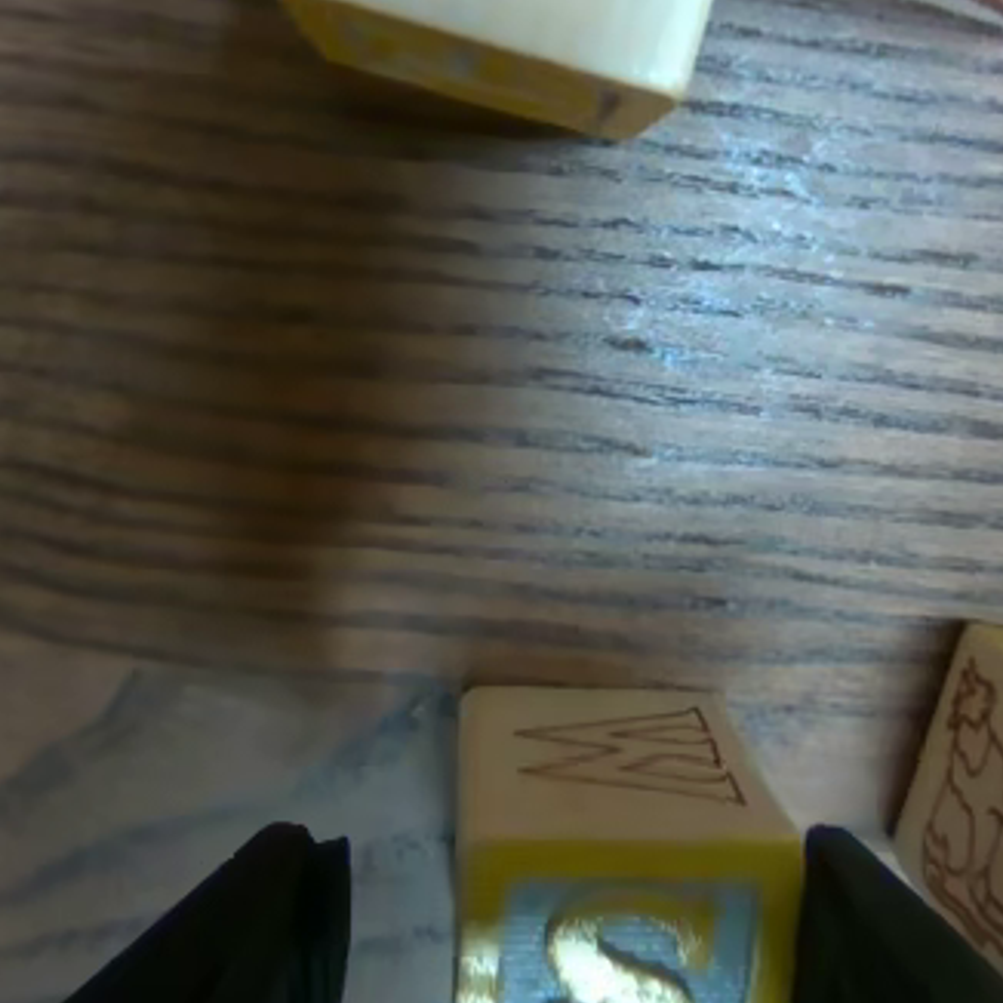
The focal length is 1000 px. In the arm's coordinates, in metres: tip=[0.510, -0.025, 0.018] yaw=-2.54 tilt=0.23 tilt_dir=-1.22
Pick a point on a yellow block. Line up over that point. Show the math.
Yellow block: pixel (604, 779)
Where the gripper would land: (521, 881)
Gap right in the picture ≈ 0.008 m
Gap up in the picture ≈ 0.010 m
Picture right, in the arm's axes = (cos(yaw), sin(yaw)) = (cos(-2.54), sin(-2.54)) = (-0.824, -0.566)
Picture up, in the arm's axes = (-sin(yaw), cos(yaw)) = (0.566, -0.824)
Move = gap right * picture right + gap up * picture up = 0.008 * (-0.824, -0.566) + 0.010 * (0.566, -0.824) = (-0.001, -0.013) m
Target = tip + move = (0.510, -0.025) + (-0.001, -0.013) = (0.509, -0.038) m
Length of the move = sqrt((-0.001)^2 + (-0.013)^2) = 0.013 m
Lined up before the move (within 0.02 m)? 0.013 < 0.02, so yes
